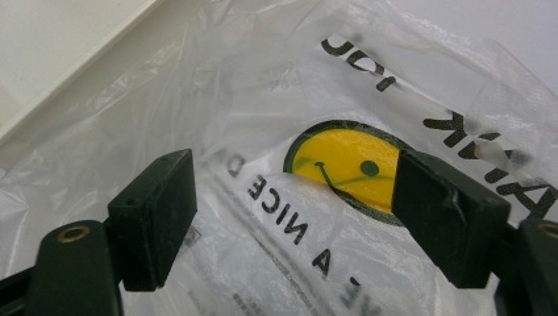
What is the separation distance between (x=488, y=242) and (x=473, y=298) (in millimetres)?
116

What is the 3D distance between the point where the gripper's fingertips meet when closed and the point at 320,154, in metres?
0.08

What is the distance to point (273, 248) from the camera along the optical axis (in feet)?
0.58

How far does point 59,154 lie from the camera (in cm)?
13.8

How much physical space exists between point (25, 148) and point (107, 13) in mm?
180

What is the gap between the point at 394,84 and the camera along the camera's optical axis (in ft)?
0.60

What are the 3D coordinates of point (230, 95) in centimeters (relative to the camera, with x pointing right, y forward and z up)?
(-3.4, 20.4, 4.4)

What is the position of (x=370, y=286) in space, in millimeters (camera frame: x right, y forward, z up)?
(53, 163, -74)

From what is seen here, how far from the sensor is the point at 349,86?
7.96 inches

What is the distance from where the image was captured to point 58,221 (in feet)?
0.45

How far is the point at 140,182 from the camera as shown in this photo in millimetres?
78

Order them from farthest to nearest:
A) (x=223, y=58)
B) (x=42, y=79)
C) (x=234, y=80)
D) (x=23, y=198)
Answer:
(x=42, y=79)
(x=234, y=80)
(x=223, y=58)
(x=23, y=198)

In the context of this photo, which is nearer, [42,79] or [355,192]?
[355,192]

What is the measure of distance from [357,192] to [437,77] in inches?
3.14

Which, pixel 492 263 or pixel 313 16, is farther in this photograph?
pixel 313 16

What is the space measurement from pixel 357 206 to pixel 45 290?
15.7cm

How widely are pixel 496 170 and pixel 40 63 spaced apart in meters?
0.35

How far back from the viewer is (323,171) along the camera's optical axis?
0.18 m

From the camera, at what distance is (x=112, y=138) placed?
15.1 centimetres

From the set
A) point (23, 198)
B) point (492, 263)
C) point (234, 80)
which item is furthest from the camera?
point (234, 80)

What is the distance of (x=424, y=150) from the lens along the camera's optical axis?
180mm

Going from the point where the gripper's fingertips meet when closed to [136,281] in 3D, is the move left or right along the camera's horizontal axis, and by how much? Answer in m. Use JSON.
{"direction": "left", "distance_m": 0.044}

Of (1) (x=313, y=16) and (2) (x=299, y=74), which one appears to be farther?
(2) (x=299, y=74)

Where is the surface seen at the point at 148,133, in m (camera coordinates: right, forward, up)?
(-0.076, 0.167, 0.014)

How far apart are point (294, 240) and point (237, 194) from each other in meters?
0.05

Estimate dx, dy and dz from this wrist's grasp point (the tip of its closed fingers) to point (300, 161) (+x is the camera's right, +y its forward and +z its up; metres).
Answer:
(0.006, 0.078, 0.004)

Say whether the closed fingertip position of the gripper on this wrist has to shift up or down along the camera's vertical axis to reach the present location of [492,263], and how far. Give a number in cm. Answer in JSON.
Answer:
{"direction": "down", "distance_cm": 1.9}
